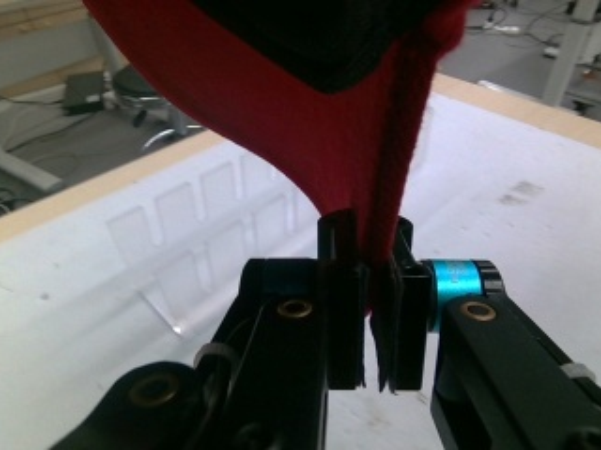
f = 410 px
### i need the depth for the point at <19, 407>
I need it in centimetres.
25.6 cm.

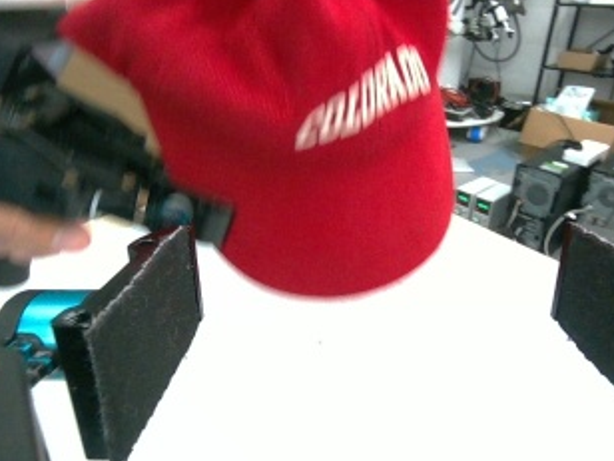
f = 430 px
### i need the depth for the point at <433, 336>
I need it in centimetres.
37.5 cm.

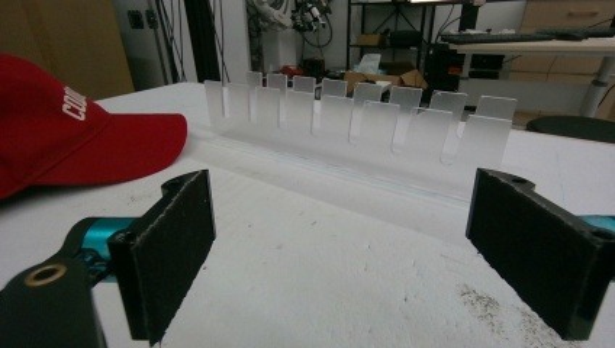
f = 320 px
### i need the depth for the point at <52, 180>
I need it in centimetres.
26.2 cm.

